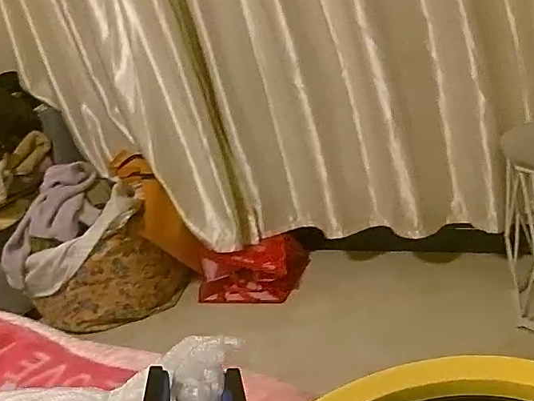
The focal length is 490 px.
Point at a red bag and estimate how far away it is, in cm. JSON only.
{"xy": [261, 273], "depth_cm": 154.9}
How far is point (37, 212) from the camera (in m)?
1.605
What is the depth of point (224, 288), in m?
1.610
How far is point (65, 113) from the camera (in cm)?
190.9
